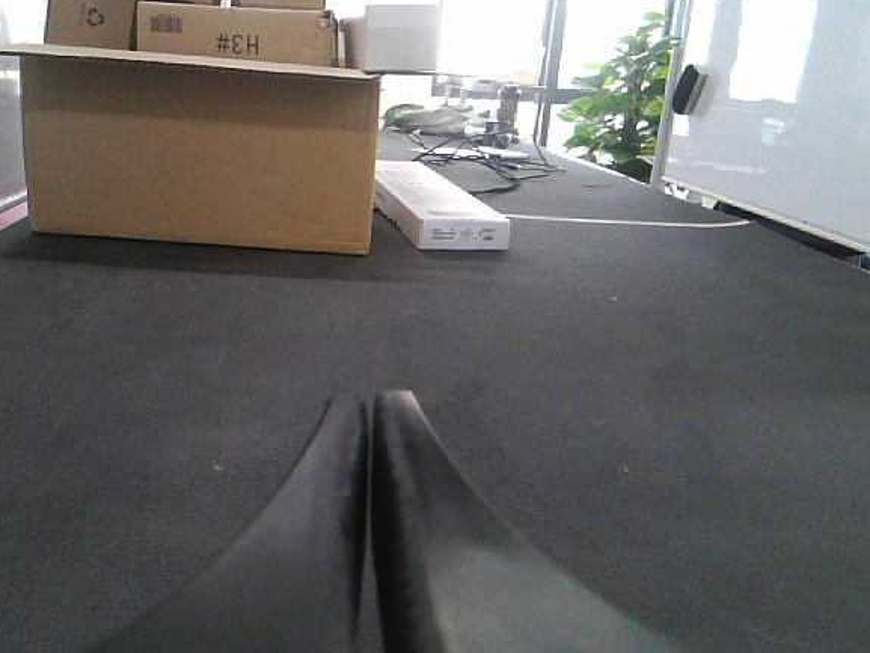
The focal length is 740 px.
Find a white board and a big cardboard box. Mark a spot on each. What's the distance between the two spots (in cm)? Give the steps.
White board: at (787, 80), depth ≈ 139.4 cm
Big cardboard box: at (199, 148), depth ≈ 94.7 cm
Difference across the image ≈ 101.2 cm
Depth difference = 139.4 − 94.7 = 44.7 cm
Straight-line distance = √(difference across the image² + depth difference²) = √(101.2² + 44.7²) = 110.6 cm
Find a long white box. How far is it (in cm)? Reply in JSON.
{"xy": [441, 208], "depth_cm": 112.3}
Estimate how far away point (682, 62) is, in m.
1.78
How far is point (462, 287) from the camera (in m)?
0.90
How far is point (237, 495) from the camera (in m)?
0.45
